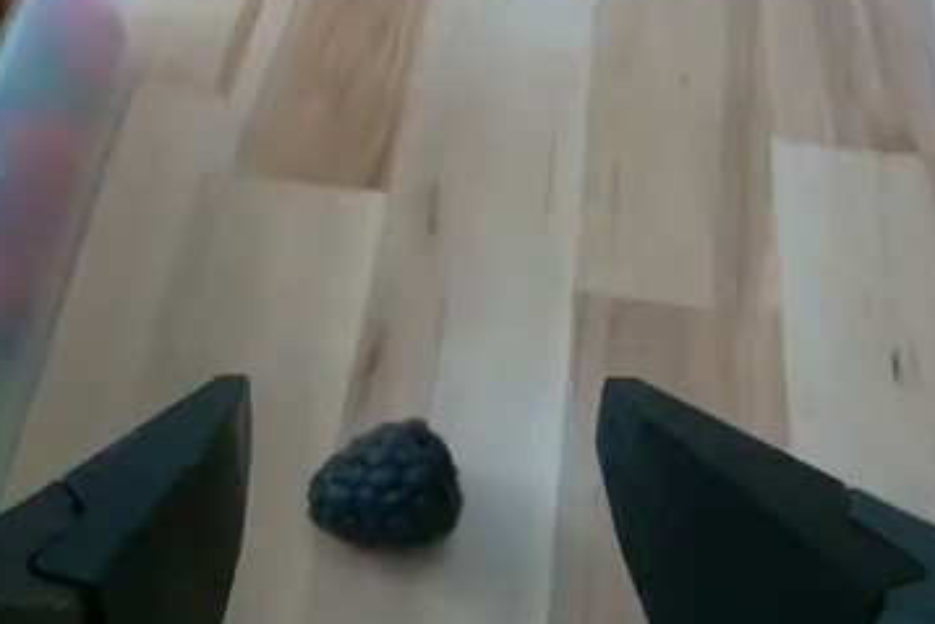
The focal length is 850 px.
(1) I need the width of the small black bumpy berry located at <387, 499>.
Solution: around 2.6 centimetres
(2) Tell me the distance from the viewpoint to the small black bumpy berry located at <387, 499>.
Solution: around 14.3 centimetres
